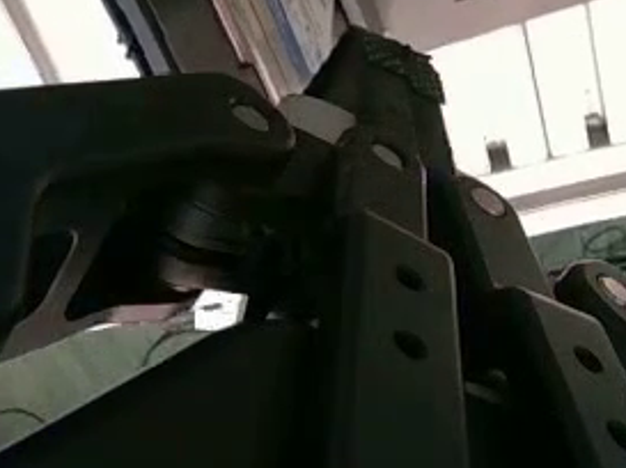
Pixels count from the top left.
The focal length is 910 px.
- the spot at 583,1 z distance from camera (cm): 31.7
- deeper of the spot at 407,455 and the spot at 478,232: spot at 478,232
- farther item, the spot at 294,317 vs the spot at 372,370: spot at 294,317
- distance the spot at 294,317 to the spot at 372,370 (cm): 2.4
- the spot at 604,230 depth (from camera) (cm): 141.4
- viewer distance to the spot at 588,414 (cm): 8.6
